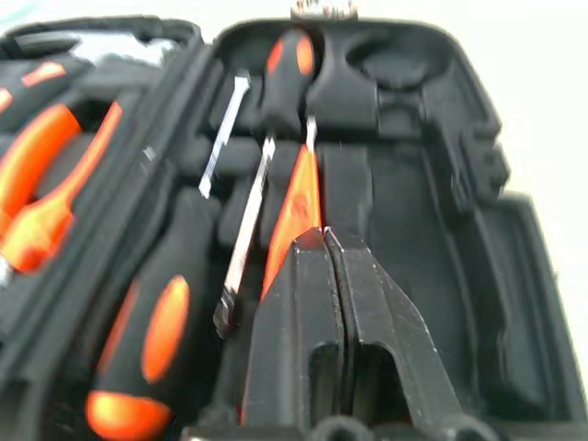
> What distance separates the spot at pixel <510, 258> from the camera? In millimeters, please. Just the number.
115
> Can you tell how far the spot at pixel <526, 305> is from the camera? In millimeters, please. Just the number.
105
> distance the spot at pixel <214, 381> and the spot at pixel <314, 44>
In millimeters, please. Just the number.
186
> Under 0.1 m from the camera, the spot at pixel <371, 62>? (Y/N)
N
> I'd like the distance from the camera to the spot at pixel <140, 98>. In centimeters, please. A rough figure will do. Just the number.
17
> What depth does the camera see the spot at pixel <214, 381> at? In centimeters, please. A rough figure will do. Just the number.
11
